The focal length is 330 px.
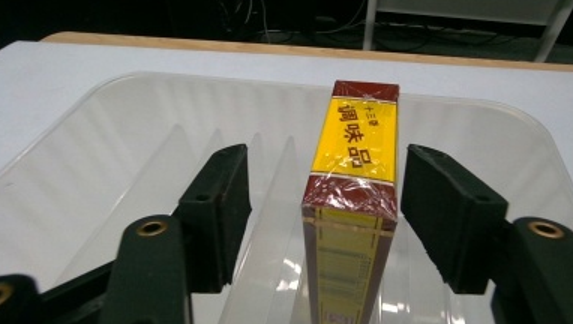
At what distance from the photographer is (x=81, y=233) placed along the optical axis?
0.607 ft

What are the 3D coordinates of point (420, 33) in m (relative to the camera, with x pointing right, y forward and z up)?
(0.802, 1.899, 0.766)

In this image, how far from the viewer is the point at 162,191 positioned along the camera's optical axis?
195mm

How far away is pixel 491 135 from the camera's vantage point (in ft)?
0.528

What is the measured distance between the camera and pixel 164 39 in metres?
0.493

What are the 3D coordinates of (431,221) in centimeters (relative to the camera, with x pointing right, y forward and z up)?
(3.9, 8.6, -1.6)

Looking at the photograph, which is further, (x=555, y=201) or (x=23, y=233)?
(x=23, y=233)

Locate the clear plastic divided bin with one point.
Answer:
(131,83)

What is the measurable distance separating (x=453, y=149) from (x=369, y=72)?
0.660 ft

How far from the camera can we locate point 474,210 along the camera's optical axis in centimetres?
6.9

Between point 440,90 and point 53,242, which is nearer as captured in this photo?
point 53,242

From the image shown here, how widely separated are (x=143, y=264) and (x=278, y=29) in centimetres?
203.4

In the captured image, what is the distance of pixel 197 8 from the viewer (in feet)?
4.807

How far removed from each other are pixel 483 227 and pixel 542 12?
70.13 inches

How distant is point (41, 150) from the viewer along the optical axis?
164 millimetres

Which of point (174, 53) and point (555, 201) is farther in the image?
point (174, 53)

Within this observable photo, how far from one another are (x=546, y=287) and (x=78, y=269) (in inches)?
6.55

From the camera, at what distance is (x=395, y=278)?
19.1 centimetres
